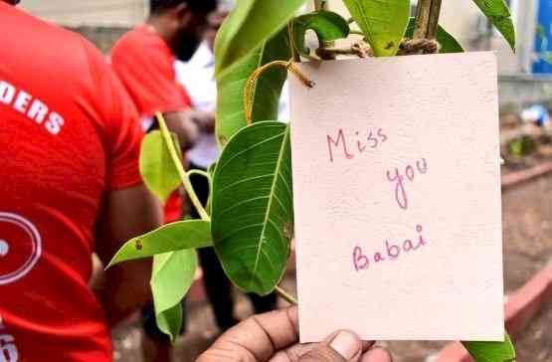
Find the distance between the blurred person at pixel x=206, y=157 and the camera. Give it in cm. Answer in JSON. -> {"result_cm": 413}
